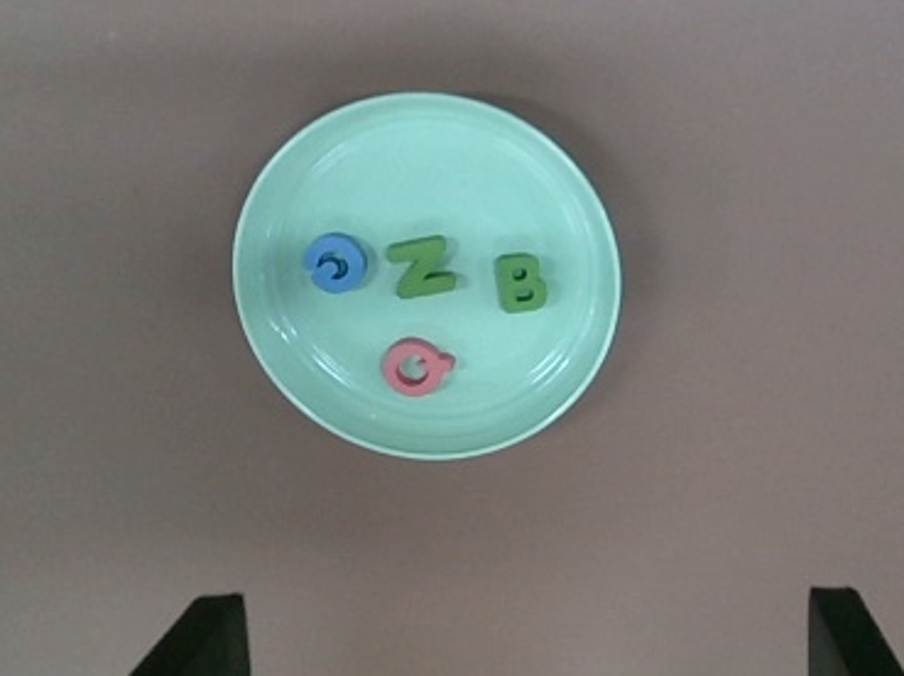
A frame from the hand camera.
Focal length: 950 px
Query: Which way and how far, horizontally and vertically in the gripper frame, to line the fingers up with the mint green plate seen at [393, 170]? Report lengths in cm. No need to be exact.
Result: Go 9 centimeters left and 7 centimeters up.
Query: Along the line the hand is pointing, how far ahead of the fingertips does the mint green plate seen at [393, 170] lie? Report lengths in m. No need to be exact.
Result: Still 0.34 meters.
